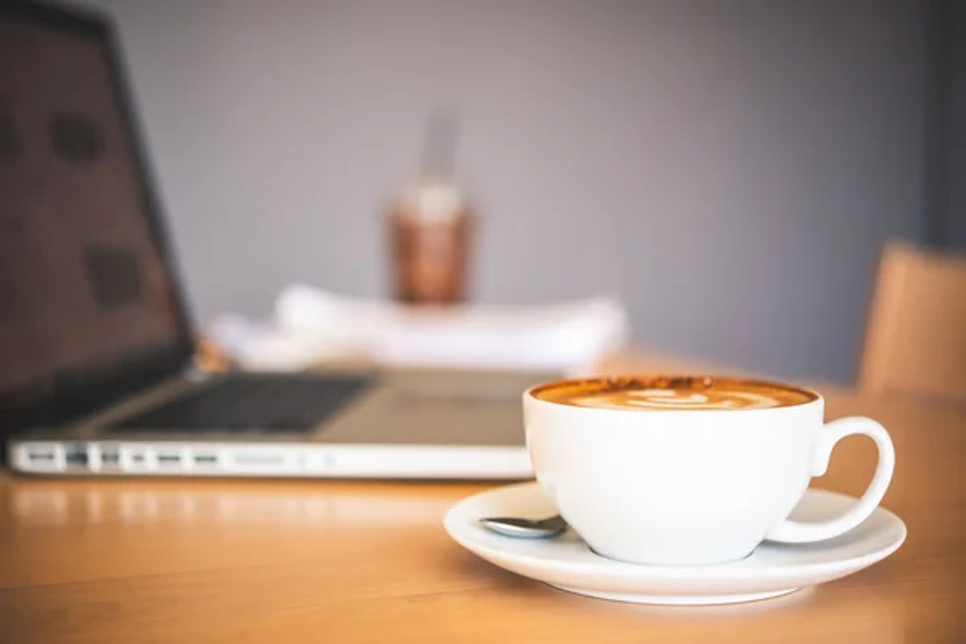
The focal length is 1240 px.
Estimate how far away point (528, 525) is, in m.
0.500
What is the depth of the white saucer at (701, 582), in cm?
45.3
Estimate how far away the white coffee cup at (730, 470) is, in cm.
45.1
